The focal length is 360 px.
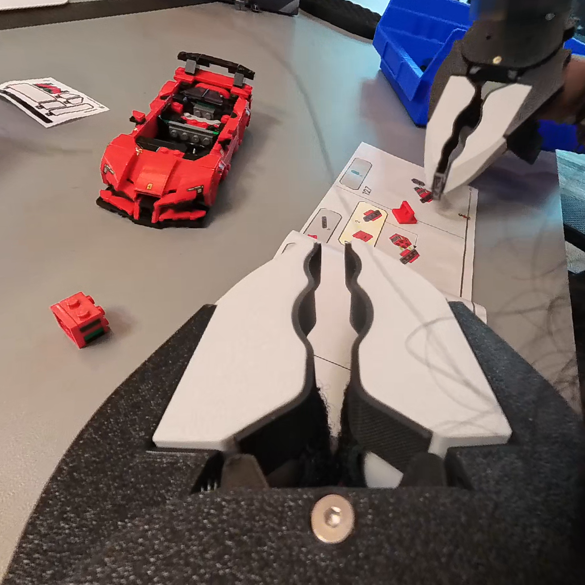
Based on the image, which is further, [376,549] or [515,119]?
[515,119]

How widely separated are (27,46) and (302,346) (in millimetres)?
434

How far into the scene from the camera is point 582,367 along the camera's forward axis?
21.3 cm

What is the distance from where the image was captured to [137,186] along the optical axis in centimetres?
22.1

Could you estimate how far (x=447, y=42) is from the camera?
1.059ft

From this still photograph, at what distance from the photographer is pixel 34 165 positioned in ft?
0.818

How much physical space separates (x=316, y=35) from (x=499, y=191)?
1.378 feet

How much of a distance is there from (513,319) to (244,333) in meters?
0.215

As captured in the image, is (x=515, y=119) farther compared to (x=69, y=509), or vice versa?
(x=515, y=119)

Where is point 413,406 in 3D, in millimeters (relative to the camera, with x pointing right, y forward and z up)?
(24, 69, -22)

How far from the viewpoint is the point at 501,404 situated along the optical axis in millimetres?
66

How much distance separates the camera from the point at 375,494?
5.4 centimetres

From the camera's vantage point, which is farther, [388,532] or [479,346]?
[479,346]

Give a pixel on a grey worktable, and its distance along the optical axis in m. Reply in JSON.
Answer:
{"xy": [21, 257], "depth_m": 0.204}

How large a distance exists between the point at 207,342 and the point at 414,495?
0.054 meters

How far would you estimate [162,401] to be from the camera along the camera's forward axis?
7.6 cm

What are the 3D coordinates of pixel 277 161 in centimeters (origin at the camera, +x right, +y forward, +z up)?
(-1.1, 30.2, 11.2)

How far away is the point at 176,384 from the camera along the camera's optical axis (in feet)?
0.260
